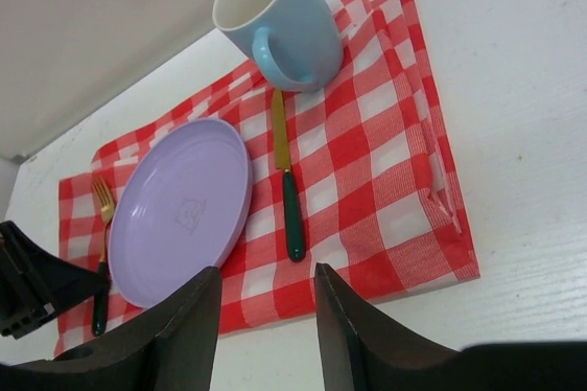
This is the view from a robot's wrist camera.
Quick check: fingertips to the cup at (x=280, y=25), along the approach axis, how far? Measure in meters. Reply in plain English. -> Along the gripper's pointing direction, the cup at (x=280, y=25) lies ahead of the fingertips by 0.226 m.
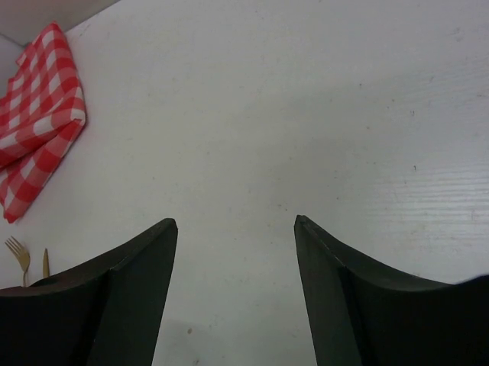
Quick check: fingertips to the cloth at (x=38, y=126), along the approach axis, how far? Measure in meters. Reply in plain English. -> Along the gripper's pointing direction, the cloth at (x=38, y=126) lies ahead of the fingertips by 0.282 m.
